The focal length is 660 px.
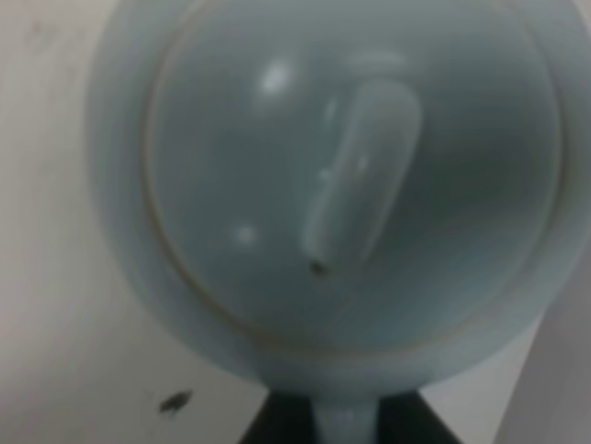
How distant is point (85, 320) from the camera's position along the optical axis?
0.173 metres

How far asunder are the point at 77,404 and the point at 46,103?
82 millimetres

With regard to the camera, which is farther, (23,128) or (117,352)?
(117,352)

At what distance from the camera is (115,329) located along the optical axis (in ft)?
0.588

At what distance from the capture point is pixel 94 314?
0.174m

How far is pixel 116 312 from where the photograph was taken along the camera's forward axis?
0.177m

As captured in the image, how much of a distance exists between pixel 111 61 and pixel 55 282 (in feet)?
0.181

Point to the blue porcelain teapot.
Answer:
(343,165)

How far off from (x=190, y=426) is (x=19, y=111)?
0.361ft

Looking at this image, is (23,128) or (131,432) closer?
(23,128)

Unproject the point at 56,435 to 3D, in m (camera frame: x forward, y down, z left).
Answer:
(0.181, 0.057, 0.064)

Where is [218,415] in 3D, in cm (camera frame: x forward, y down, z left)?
(21.2, 6.1, 2.4)

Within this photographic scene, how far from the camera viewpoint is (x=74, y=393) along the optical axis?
179 millimetres

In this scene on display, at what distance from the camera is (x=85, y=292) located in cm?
17.0

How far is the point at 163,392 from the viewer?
0.646ft

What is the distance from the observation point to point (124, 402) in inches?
7.53

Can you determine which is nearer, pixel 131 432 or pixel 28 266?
pixel 28 266

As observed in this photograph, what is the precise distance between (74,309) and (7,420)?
0.032 metres
